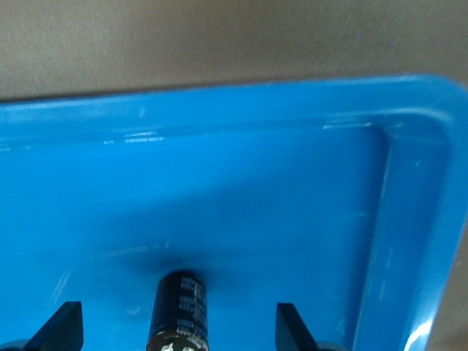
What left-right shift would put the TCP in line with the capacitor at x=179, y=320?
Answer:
0.001 meters right
